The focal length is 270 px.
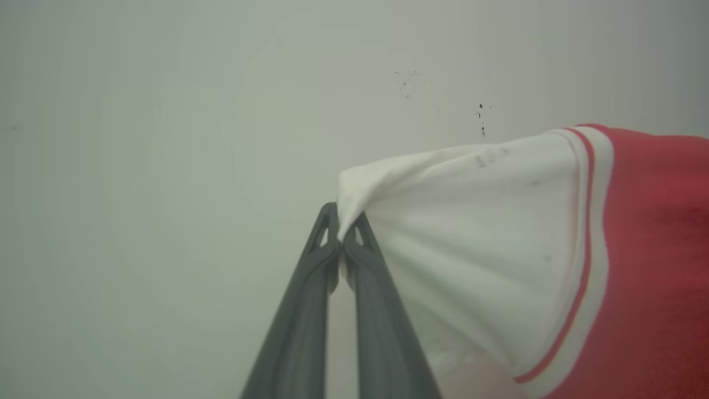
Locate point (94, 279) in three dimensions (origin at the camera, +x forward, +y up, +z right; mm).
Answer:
(285, -97, -286)

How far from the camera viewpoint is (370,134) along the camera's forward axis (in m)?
0.458

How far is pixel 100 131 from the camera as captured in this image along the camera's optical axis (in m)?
0.344

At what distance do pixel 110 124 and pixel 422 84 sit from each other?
1.555 ft

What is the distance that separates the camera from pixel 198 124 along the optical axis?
0.378 m

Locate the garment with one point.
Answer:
[471,250]

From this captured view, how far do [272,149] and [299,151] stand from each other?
0.040 meters

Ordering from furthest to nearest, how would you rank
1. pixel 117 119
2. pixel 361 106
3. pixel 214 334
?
1. pixel 361 106
2. pixel 117 119
3. pixel 214 334

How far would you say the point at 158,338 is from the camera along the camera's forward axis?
0.288 m

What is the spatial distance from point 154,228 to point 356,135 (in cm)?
30.9

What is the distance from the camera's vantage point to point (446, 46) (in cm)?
48.8

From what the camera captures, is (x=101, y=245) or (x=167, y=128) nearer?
(x=101, y=245)

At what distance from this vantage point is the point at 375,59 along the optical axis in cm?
46.6

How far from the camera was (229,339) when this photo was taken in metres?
0.285

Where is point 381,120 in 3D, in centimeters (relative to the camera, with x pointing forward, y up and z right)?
(46.4, 12.1, 4.7)

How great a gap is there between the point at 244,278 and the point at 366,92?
34.4 centimetres

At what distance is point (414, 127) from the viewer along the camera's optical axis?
47.5cm

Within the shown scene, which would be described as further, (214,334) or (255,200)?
(255,200)
